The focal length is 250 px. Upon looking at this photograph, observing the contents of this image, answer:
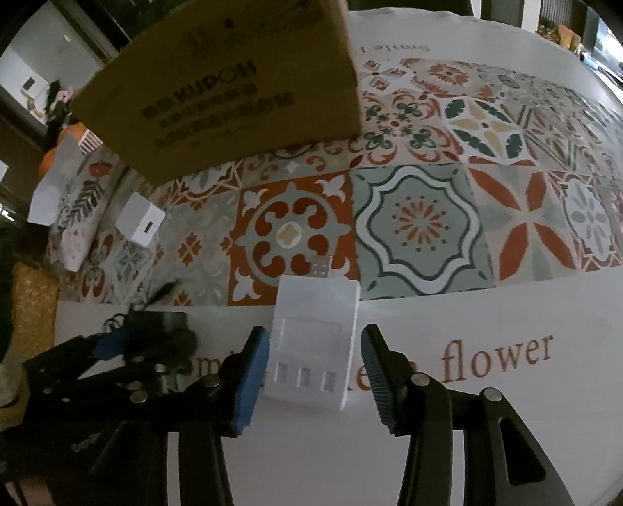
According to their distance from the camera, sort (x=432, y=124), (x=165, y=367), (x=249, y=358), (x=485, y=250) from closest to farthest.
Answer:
(x=249, y=358) → (x=165, y=367) → (x=485, y=250) → (x=432, y=124)

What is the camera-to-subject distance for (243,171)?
0.216 metres

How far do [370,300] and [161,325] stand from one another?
0.134 m

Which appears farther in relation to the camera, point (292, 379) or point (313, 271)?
point (313, 271)

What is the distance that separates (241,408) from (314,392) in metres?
0.070

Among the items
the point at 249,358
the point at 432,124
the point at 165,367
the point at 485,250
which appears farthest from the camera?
the point at 432,124

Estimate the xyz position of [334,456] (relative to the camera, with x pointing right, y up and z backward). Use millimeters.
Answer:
(14, -126, -119)

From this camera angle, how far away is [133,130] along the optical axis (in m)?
0.161

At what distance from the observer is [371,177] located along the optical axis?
0.179 metres

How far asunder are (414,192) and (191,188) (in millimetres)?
205

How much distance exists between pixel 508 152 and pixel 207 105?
25.1cm

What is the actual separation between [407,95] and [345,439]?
0.297m

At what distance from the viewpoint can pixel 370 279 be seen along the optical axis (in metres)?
0.155

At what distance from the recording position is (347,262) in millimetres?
162

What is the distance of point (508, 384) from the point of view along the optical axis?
0.106 metres

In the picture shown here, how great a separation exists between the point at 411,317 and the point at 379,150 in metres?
0.129

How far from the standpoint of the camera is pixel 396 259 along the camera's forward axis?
15.5 cm

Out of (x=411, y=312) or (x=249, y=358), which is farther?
(x=411, y=312)

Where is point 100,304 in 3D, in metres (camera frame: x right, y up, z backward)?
(-0.252, -0.057, -0.218)

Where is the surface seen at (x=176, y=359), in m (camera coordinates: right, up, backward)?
(-0.084, -0.065, -0.130)

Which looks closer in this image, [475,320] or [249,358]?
[249,358]

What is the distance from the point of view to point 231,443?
0.136 m

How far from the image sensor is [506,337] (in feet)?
0.387
